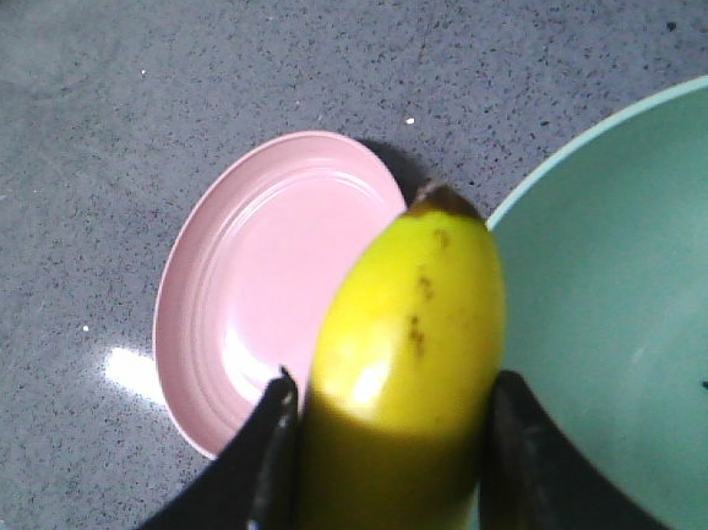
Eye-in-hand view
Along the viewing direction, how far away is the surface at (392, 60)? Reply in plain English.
Roughly 0.383 metres.
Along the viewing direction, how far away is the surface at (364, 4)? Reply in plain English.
Roughly 0.417 metres.
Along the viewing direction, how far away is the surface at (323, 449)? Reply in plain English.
Roughly 0.095 metres.
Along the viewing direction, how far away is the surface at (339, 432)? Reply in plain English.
Roughly 0.096 metres.
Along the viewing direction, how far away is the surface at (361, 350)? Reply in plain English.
Roughly 0.098 metres.
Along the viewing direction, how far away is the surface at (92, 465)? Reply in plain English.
Roughly 0.429 metres.
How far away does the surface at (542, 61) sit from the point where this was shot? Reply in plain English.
Around 0.319 metres.
